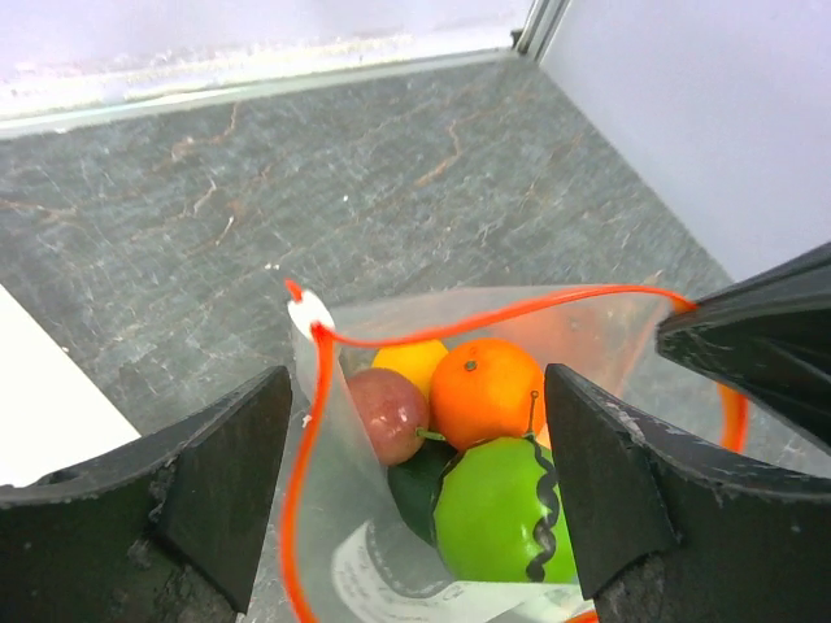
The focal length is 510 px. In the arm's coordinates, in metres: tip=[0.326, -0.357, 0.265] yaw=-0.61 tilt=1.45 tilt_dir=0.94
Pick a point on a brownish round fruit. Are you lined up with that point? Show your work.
Brownish round fruit: at (391, 405)
Going straight down, the gripper lands at: (335, 525)
Offset right in the picture ≈ 0.019 m
Offset up in the picture ≈ 0.053 m
Picture right, in the arm's axes = (cos(yaw), sin(yaw)) = (cos(-0.61), sin(-0.61)) = (0.820, -0.573)
Picture up, in the arm's axes = (-sin(yaw), cos(yaw)) = (0.573, 0.820)
Move = offset right × picture right + offset up × picture up = 0.019 × (0.820, -0.573) + 0.053 × (0.573, 0.820) = (0.046, 0.033) m
Target = tip + move = (0.326, -0.357) + (0.046, 0.033) = (0.372, -0.324) m
Distance to move = √(0.046² + 0.033²) = 0.057 m
Lined up (within 0.02 m)? 0.057 ≥ 0.02, so no
